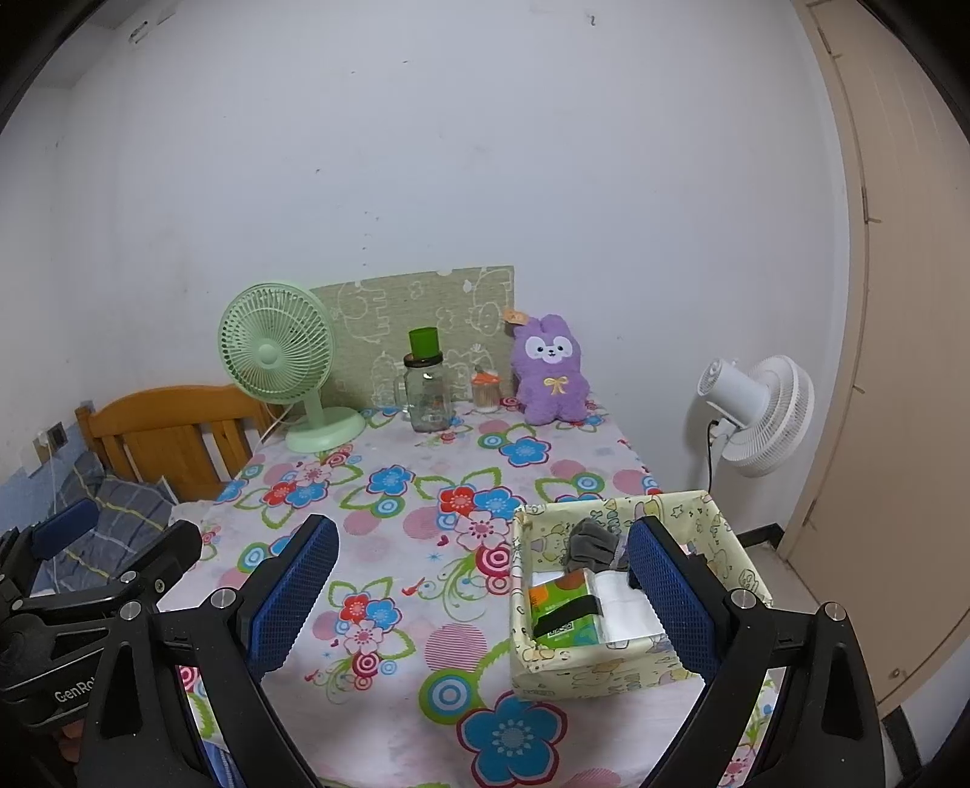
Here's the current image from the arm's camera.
Of two statements, 'the green desk fan located at (274, 329) is left of the centre' and 'the green desk fan located at (274, 329) is right of the centre', which is false, the second or the first? The second
Which way could the green desk fan located at (274, 329) slide in the image and risk hitting the white fan located at (765, 406), left or right? Right
To shift a digital zoom from framing the white fan located at (765, 406) to framing the purple plush toy, which horizontal direction must the view pan in the image, left or right? Left
